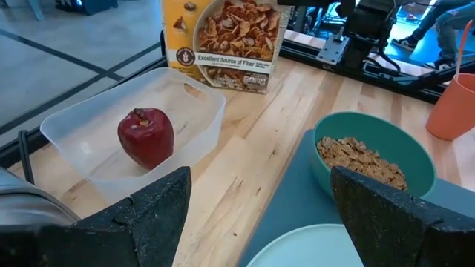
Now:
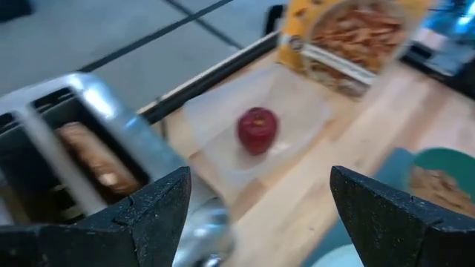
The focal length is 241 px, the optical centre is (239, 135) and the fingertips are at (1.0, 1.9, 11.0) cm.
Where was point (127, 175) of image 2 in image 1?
out of view
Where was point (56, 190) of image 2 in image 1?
out of view
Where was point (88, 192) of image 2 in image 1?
out of view
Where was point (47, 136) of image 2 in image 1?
out of view
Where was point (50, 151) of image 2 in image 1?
out of view
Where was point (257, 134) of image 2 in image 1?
[143, 136]
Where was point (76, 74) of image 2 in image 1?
out of view
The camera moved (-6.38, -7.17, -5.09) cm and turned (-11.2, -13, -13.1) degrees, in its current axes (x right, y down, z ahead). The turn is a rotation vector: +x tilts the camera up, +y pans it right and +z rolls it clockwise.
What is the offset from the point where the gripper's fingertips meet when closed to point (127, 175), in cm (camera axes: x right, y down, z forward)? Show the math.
In image 1: out of view, so can't triangulate
Estimated depth ≈ 17.3 cm
Right of the camera = (x − centre x) × depth ÷ focal length = (127 − 239) × 17.3 ÷ 241 = -8.0 cm
Down from the camera = (y − centre y) × depth ÷ focal length = (175 − 135) × 17.3 ÷ 241 = 2.9 cm
From the fingertips = (right, down, depth) − fingertips = (-8.0, 2.9, 17.3) − (1.0, 1.9, 11.0) = (-9.0, 1.0, 6.3) cm
Would the fingertips close on that exact spot? no
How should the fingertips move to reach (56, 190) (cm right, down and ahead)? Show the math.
In image 1: out of view, so can't triangulate
Estimated depth ≈ 25.1 cm
Right of the camera ≈ -19.3 cm
Down from the camera ≈ 5.7 cm
From the fingertips = (right, down, depth) − fingertips = (-19.3, 5.7, 25.1) − (1.0, 1.9, 11.0) = (-20.3, 3.8, 14.1) cm
Would the fingertips close on that exact spot? no
